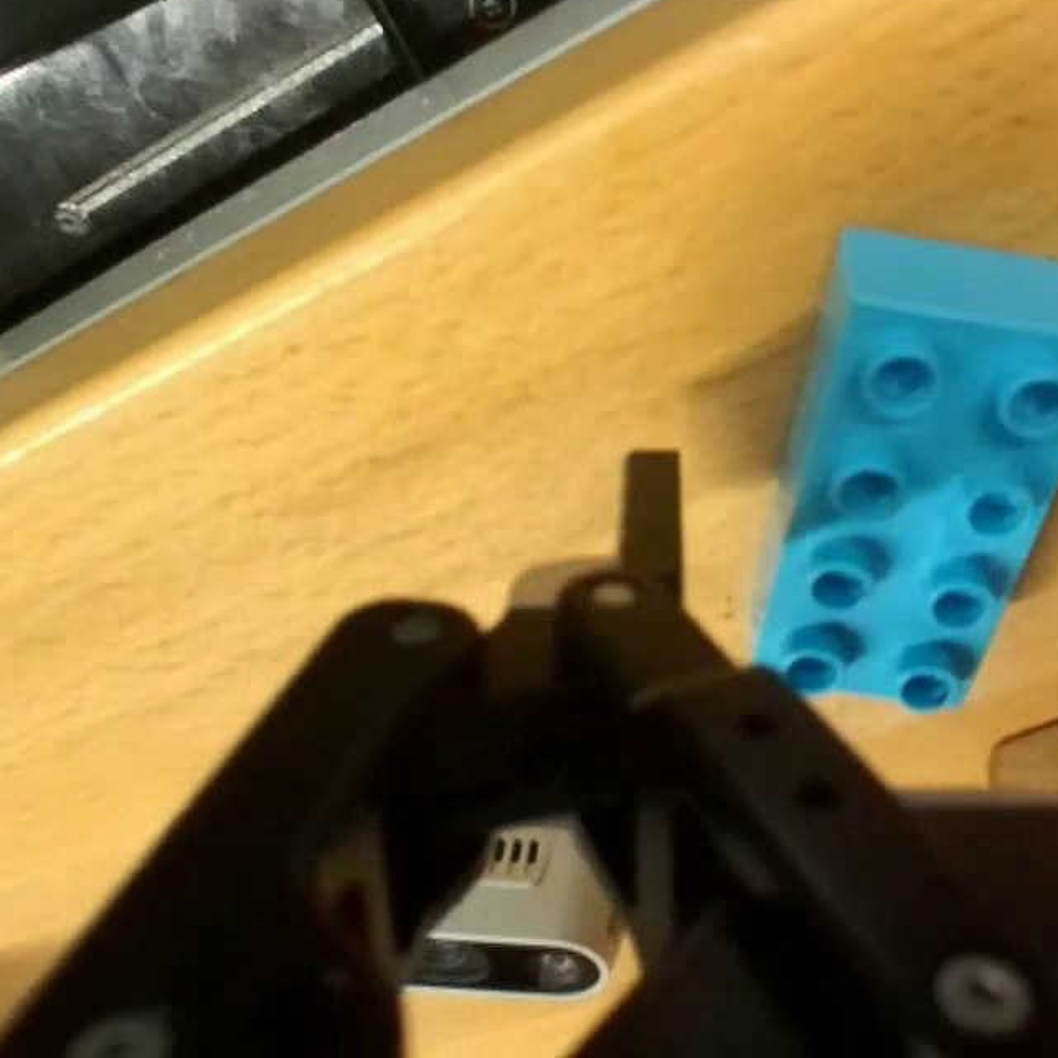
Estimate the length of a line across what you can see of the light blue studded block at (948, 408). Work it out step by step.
Actual size ≈ 6.8 cm
Edge pixels: (874, 698), (990, 249)
Size in pixels = √((990 − 874)² + (698 − 249)²) = 464 px
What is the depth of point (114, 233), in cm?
29.8
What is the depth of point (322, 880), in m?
0.085
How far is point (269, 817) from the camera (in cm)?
9.0
